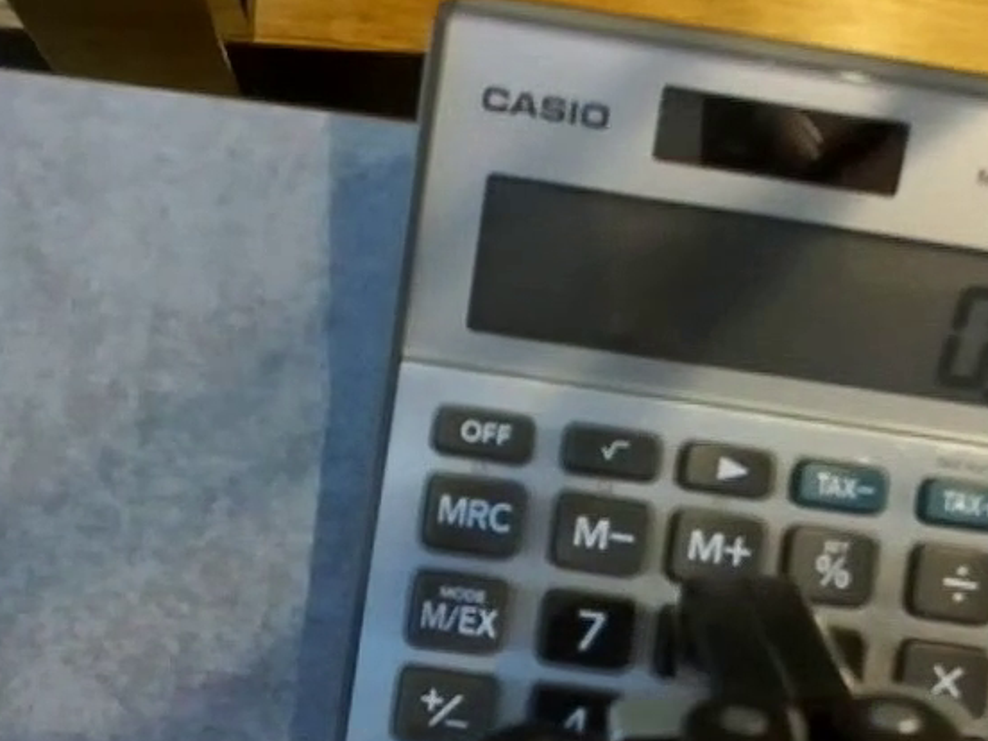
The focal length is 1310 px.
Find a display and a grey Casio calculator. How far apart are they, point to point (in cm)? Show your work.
Display: at (618, 274), depth ≈ 19.1 cm
Grey Casio calculator: at (761, 242), depth ≈ 19.1 cm
Difference across the image ≈ 2.1 cm
Depth difference = 19.1 - 19.1 = 0.0 cm
Straight-line distance = sqrt(difference across the image^2 + depth difference^2) = sqrt(2.1^2 + 0.0^2) = 2.1 cm
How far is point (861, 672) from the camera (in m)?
0.194
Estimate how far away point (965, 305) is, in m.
0.193
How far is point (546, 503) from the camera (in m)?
0.193
